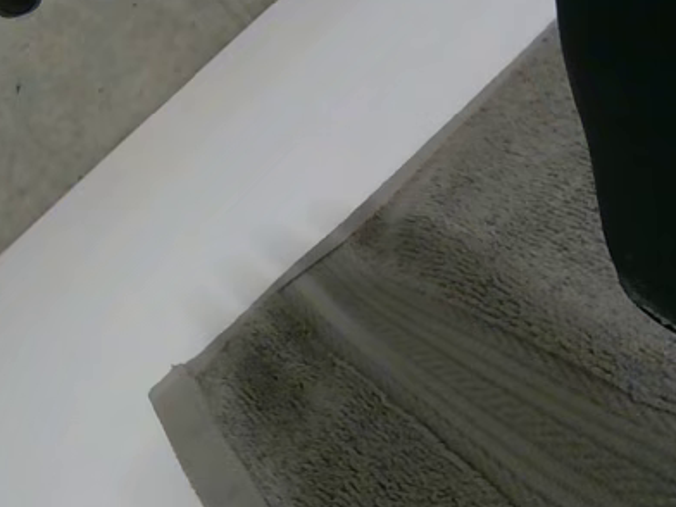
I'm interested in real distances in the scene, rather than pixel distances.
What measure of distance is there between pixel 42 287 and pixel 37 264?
0.046m

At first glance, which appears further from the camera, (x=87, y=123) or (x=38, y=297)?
(x=87, y=123)

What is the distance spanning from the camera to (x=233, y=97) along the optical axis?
53.9 centimetres

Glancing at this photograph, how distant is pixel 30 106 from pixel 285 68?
0.831ft

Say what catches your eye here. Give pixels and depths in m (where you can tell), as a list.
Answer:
- bench (66, 371): 0.394 m
- towel (478, 437)

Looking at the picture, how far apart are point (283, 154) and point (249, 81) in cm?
15.3

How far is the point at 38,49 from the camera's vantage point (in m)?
0.584

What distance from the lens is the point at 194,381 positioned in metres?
0.315

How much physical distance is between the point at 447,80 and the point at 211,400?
20.8 cm

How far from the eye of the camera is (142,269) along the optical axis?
0.425 metres

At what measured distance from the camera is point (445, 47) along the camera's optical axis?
39.3cm

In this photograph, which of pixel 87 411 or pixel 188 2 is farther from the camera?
pixel 188 2

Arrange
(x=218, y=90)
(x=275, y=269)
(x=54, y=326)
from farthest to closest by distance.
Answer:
(x=218, y=90), (x=54, y=326), (x=275, y=269)

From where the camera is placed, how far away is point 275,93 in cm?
49.2

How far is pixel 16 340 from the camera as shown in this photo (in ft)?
1.534

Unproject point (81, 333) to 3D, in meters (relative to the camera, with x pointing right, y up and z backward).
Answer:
(-0.158, -0.049, -0.414)

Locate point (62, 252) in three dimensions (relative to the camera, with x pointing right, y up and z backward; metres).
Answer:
(-0.218, 0.001, -0.527)

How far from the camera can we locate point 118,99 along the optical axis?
632 millimetres
